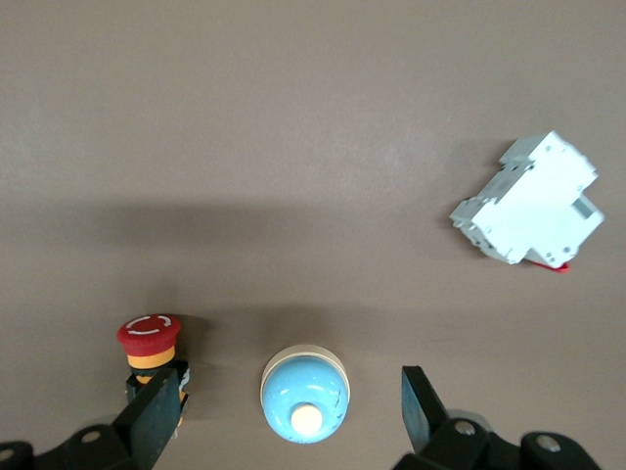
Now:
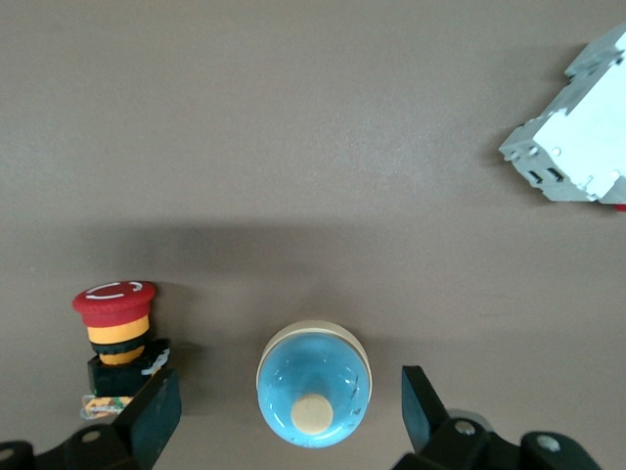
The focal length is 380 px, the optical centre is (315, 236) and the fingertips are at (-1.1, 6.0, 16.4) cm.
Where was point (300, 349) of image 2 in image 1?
[296, 368]
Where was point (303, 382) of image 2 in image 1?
[298, 394]
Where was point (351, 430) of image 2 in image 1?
[334, 430]
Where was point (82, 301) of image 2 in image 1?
[124, 334]
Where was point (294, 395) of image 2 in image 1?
[292, 403]
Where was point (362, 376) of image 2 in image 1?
[343, 388]
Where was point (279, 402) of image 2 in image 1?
[280, 409]
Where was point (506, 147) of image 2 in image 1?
[454, 217]
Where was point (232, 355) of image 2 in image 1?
[240, 372]
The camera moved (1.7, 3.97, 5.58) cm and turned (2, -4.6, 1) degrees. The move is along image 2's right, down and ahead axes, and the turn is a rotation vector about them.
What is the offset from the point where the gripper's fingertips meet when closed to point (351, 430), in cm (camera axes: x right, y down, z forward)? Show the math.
Match in image 1: (334, 430)
Lens distortion: small
Corrected for the turn = (334, 430) rotated by (-2, 4.6, -1) degrees = (369, 448)
Parallax in x = 369 - 351 = 18 px
Pixels from centre = 369 - 315 = 54 px
Depth = (focal length × move right - pixels from centre × move ahead) / parallax = (380 × 1.7 - 54 × 5.58) / 18 = (646 - 301.32) / 18 = 344.68 / 18 = 19.1 cm
Right of the camera = (x - centre x) × depth / focal length = (351 - 315) × 19.1 / 380 = 1.8 cm
Down from the camera = (y - centre y) × depth / focal length = (430 - 236) × 19.1 / 380 = 9.8 cm
From the fingertips = (right, down, depth) - fingertips = (1.8, 9.8, 19.1) - (-1.1, 6.0, 16.4) = (2.9, 3.8, 2.7) cm
Between the fingers? no
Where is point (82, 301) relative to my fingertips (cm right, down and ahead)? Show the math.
Match in image 1: (124, 334)
Lens distortion: small
Corrected for the turn = (124, 334) rotated by (-2, 4.6, -1) degrees = (161, 347)
Parallax in x = 161 - 82 = 79 px
Pixels from centre = 161 - 315 = -154 px
Depth = (focal length × move right - pixels from centre × move ahead) / parallax = (380 × 1.7 - (-154) × 5.58) / 79 = (646 - (-859.32)) / 79 = 1505.32 / 79 = 19.1 cm
Right of the camera ≈ -11.9 cm
Down from the camera ≈ 3.3 cm
From the fingertips = (right, down, depth) - fingertips = (-11.9, 3.3, 19.1) - (-1.1, 6.0, 16.4) = (-10.8, -2.7, 2.7) cm
Between the fingers? no
